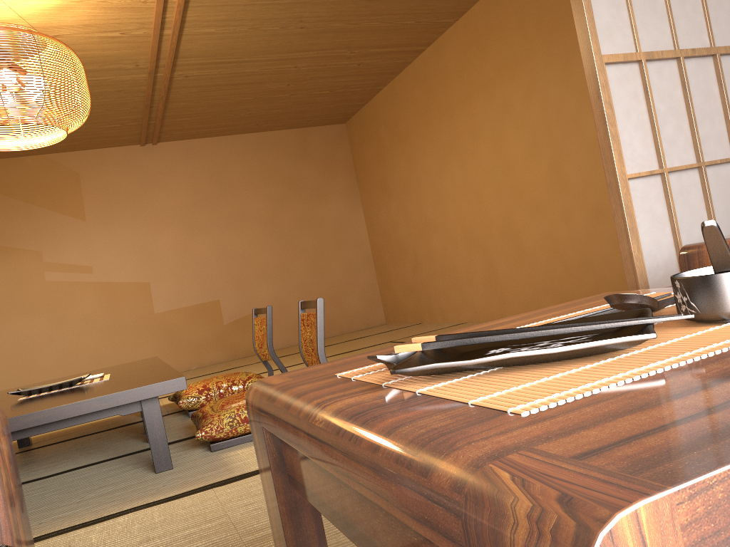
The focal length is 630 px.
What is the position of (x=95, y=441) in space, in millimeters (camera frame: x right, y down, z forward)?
(-1506, 866, 3527)

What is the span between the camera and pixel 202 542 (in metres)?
1.63

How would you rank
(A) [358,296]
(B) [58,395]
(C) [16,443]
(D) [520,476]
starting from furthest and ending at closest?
(A) [358,296] → (C) [16,443] → (B) [58,395] → (D) [520,476]

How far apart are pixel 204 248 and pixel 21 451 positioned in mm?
3583

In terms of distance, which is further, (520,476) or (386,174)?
(386,174)

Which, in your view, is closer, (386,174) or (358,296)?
(386,174)

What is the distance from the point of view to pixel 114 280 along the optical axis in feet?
21.8

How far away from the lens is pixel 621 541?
190 millimetres

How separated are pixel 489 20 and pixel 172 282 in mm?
4167

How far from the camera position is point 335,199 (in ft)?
24.9

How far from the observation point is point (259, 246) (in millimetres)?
7222

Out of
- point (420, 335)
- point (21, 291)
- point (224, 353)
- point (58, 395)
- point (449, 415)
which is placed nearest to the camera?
point (449, 415)

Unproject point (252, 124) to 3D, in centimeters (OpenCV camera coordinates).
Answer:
(-124, -177, 694)

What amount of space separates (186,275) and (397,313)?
241 centimetres

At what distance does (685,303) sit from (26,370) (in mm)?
6904

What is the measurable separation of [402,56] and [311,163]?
2.13 metres

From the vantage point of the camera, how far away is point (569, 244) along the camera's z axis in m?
4.41

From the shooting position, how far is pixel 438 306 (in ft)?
20.9

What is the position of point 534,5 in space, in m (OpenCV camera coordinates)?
(1.15, -1.91, 4.29)

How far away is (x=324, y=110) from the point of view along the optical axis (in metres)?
6.96

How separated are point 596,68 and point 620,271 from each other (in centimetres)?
275

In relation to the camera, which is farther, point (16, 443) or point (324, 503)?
point (16, 443)

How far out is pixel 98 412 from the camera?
2.44 metres
